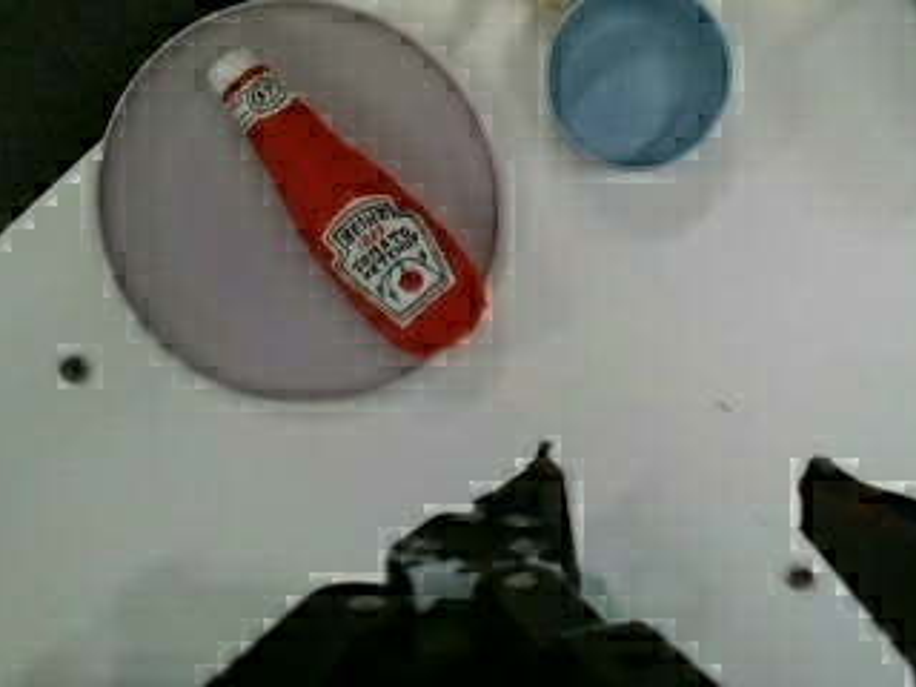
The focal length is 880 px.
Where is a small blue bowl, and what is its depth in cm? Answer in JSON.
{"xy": [639, 78], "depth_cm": 55.4}
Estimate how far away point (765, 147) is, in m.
0.568
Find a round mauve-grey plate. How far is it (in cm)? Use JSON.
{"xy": [184, 270], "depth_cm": 54.8}
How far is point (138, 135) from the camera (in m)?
0.535
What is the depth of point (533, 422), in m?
0.561
